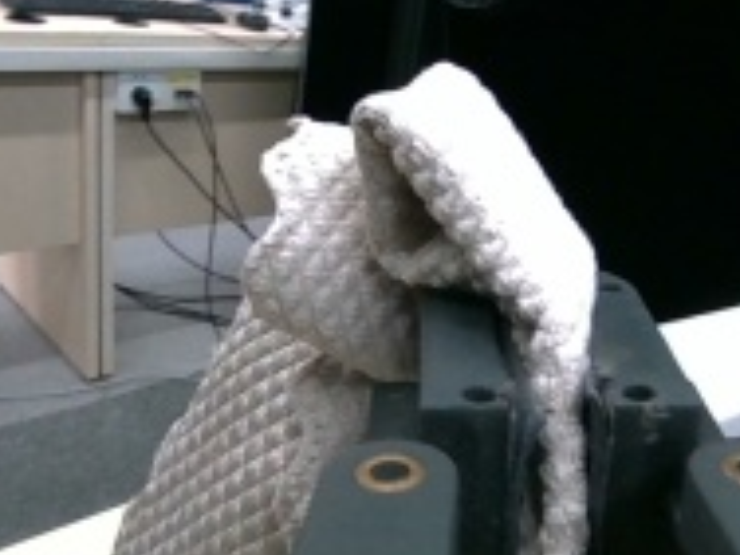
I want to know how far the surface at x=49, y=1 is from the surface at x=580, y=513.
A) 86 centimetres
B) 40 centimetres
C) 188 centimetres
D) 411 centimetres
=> C) 188 centimetres
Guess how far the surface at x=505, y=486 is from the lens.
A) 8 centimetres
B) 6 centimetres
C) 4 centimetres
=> A) 8 centimetres
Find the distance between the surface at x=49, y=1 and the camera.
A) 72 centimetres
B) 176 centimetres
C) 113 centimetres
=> B) 176 centimetres
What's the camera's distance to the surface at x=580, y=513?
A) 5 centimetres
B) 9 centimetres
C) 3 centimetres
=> B) 9 centimetres
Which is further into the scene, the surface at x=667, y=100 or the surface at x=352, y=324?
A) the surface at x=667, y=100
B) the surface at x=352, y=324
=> A) the surface at x=667, y=100
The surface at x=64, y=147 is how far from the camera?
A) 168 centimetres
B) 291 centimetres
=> A) 168 centimetres
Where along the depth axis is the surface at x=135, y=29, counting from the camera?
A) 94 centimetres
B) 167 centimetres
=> B) 167 centimetres
